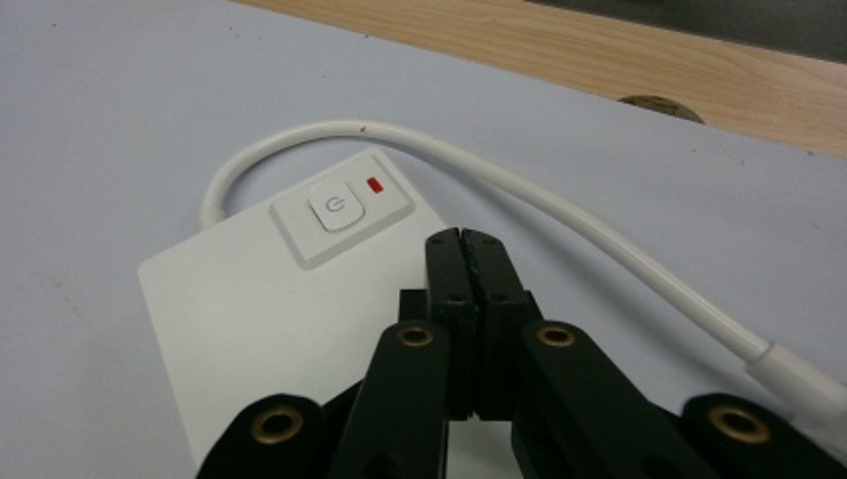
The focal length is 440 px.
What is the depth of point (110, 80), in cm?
22.0
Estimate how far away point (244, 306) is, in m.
0.118
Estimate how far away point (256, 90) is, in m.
0.208
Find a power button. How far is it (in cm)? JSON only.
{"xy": [336, 206], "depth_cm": 13.1}
